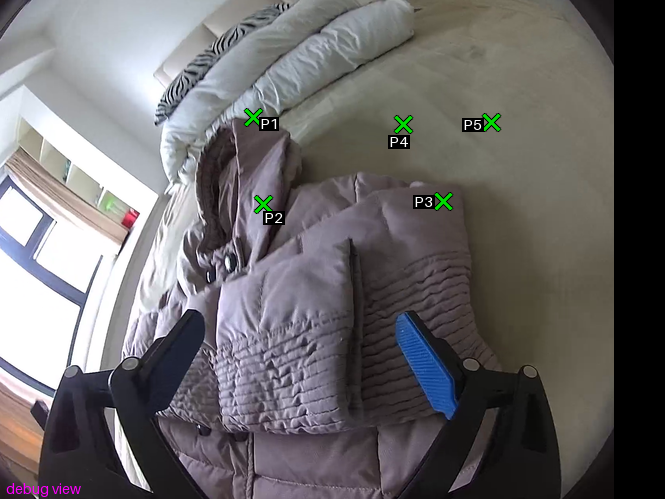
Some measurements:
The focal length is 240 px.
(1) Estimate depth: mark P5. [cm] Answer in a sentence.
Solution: The range from the camera to mark P5 is 18.4 cm.
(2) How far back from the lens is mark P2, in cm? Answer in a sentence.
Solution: The picture puts mark P2 at a depth of 25.1 cm.
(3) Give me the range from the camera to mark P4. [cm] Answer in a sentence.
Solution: Along the camera's viewing axis, mark P4 is 27.2 cm out.
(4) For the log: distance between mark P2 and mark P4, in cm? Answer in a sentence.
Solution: Mark P4 lies at a distance from mark P2 of about 21.0 cm.
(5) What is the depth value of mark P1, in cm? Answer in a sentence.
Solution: Mark P1 appears at a camera distance of 58.0 cm.
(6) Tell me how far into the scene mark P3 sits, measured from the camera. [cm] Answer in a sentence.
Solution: The distance from the camera to mark P3 is 15.4 cm.
